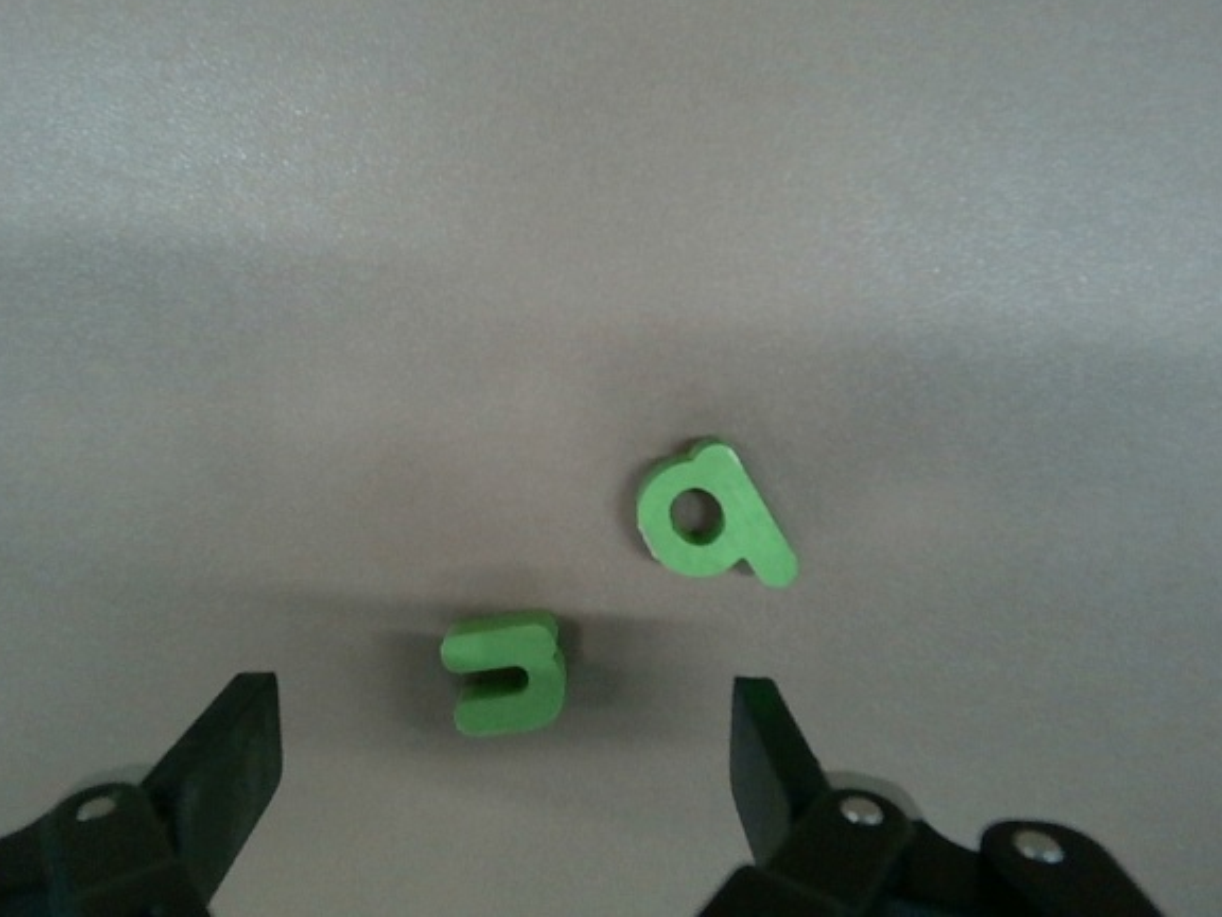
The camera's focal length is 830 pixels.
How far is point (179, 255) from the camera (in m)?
0.165
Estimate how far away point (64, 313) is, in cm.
16.8
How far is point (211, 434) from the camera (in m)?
0.171
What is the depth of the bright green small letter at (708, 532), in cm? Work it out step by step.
Actual span ≈ 2.4 cm
Opposite edges: (659, 562), (763, 501)
Apparent span = √((763 − 659)² + (562 − 501)²) = 121 px
Depth = focal length × actual span / apparent span = 830 × 2.4 / 121 = 16.5 cm
